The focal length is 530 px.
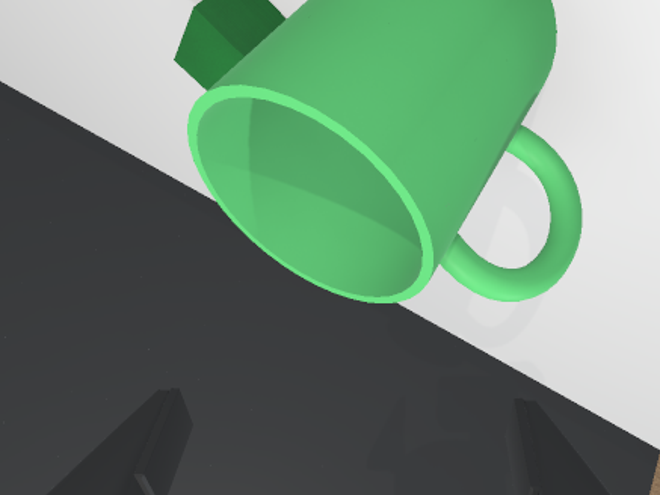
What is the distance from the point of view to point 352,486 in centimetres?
58.1

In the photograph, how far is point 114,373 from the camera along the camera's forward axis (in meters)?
0.637

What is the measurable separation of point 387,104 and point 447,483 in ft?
1.875

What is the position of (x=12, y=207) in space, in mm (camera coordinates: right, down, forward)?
(-409, -49, 746)

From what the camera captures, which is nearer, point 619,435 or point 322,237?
point 322,237

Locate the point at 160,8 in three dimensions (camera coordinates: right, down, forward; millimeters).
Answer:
(-78, -111, 268)

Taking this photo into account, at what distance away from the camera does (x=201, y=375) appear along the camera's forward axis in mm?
641

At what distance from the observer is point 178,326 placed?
671mm

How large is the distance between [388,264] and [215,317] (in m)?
0.543

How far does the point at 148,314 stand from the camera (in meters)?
0.678

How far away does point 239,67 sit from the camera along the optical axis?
0.430 ft

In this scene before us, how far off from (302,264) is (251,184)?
0.099 ft

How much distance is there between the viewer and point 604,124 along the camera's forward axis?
179 mm

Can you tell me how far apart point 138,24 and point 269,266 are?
457 millimetres

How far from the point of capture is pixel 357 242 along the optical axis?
181mm
